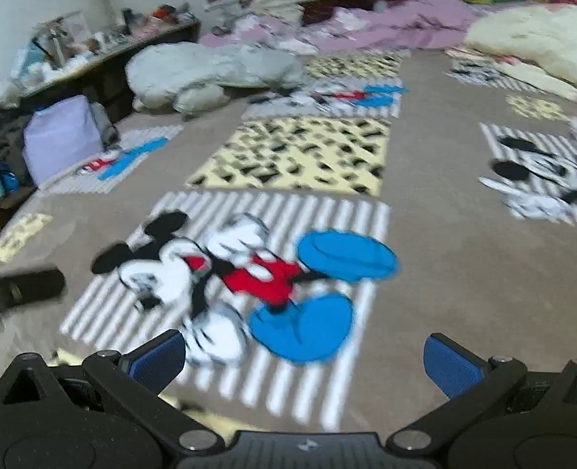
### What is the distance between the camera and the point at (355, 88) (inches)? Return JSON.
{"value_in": 32.0}

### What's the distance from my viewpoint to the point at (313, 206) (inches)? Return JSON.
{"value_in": 17.7}

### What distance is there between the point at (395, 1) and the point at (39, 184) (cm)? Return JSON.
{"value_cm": 158.1}

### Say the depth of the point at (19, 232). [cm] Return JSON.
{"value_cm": 56.9}

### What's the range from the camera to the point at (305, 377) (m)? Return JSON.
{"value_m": 0.273}

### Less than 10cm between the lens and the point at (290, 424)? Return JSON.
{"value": false}

